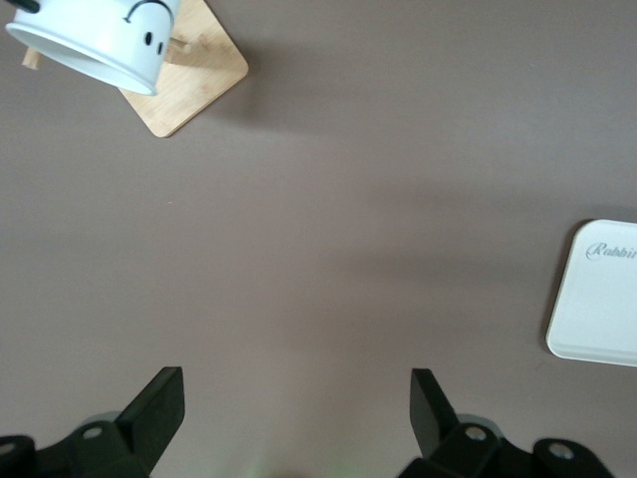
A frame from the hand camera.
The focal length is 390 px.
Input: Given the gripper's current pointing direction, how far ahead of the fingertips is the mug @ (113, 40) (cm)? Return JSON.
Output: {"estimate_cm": 10.1}
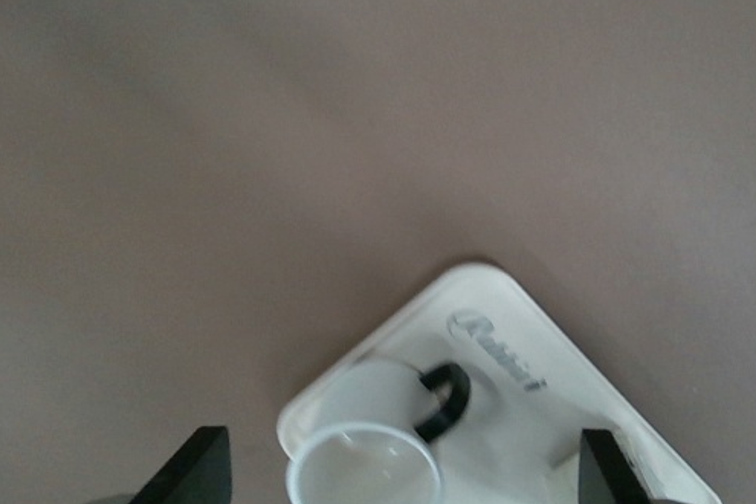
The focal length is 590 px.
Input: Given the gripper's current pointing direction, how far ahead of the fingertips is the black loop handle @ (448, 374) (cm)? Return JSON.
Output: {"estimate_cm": 24.4}
